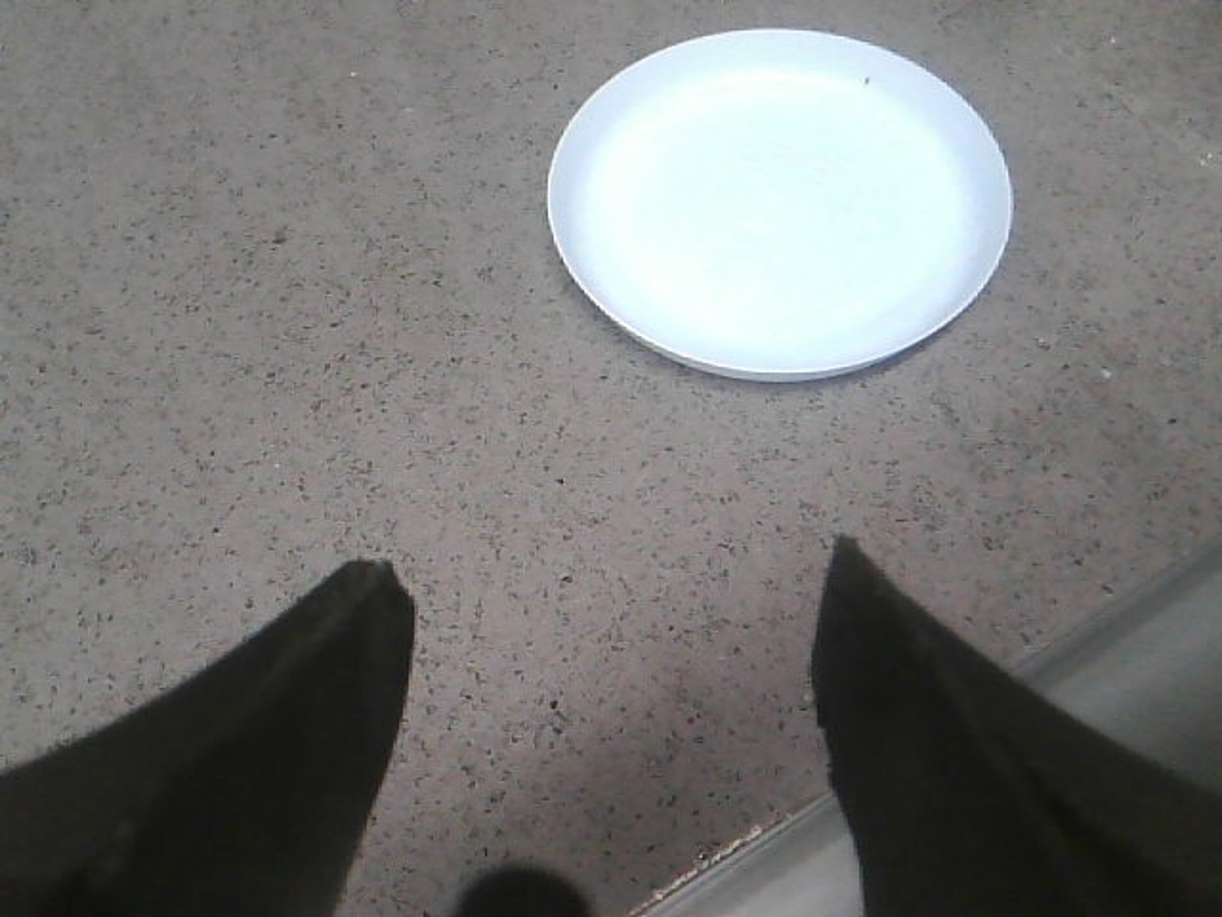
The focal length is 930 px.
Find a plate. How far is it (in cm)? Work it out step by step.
Pixel: (781, 201)
Edge pixels: (545, 205), (1012, 205)
Span in pixels = 1012 − 545 = 467 px
Real span ≈ 18.3 cm
Depth = focal length × real span / span in pixels = 930 × 18.3 / 467 = 36.4 cm
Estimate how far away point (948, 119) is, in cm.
39.6
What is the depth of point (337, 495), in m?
0.342
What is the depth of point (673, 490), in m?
0.334
